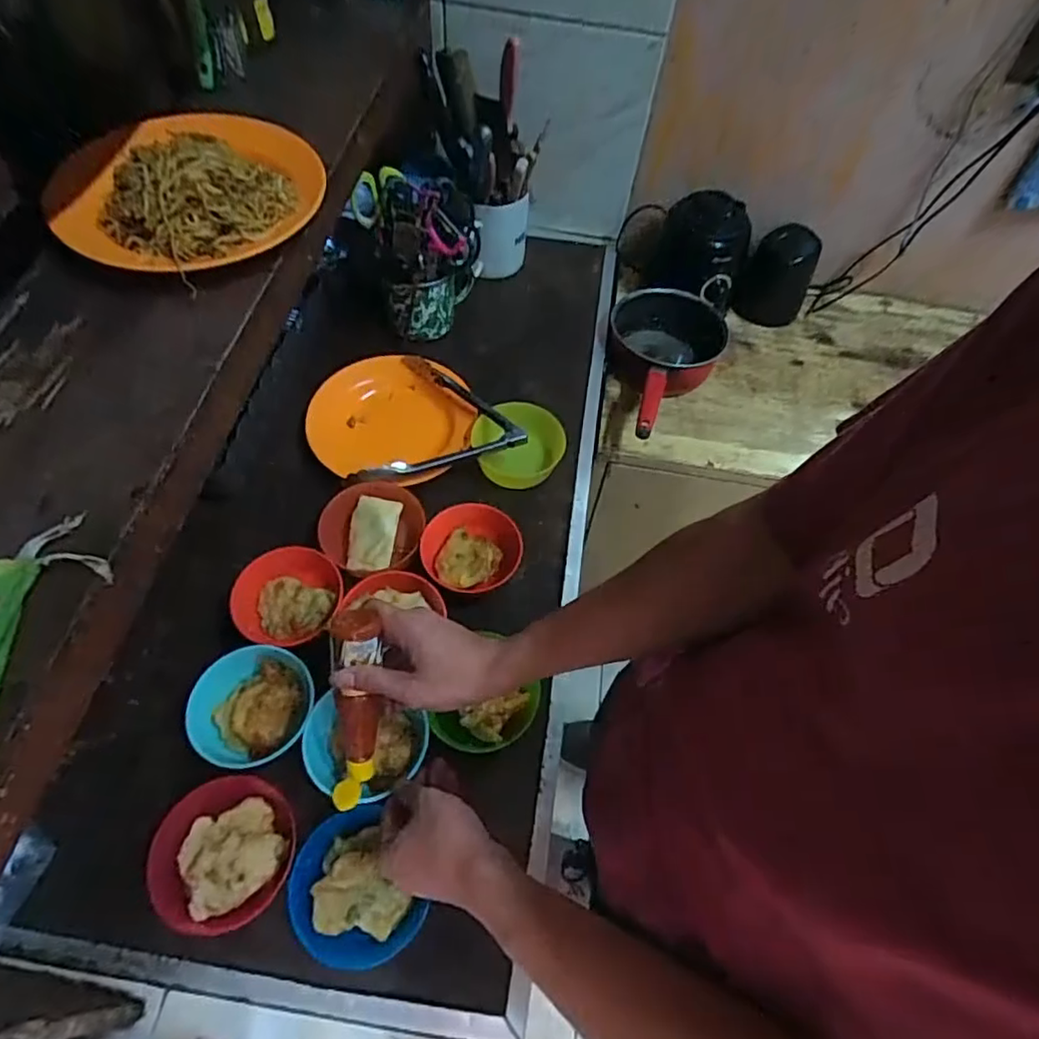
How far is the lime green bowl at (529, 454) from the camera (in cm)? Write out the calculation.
Opposite edges: (471, 444), (566, 444)
Real size: about 12.2 cm
Size in pixels = 566 - 471 = 95 px
Focal length: about 610 px
Distance from the camera = focal length * real size / size in pixels = 610 * 12.2 / 95 = 78.3 cm
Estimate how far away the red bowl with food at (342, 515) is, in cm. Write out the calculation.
Opposite edges: (317, 524), (425, 524)
Real size: about 12.7 cm
Size in pixels = 425 - 317 = 108 px
Distance from the camera = focal length * real size / size in pixels = 610 * 12.7 / 108 = 71.7 cm
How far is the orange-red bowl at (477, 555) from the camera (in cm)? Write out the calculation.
Opposite edges: (419, 549), (523, 549)
Real size: about 11.9 cm
Size in pixels = 523 - 419 = 104 px
Distance from the camera = focal length * real size / size in pixels = 610 * 11.9 / 104 = 69.8 cm
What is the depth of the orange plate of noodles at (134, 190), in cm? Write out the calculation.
Opposite edges: (50, 231), (319, 155)
Real size: about 22.9 cm
Size in pixels = sqrt((319 - 50)^2 + (231 - 155)^2) = 280 px
Distance from the camera = focal length * real size / size in pixels = 610 * 22.9 / 280 = 49.9 cm
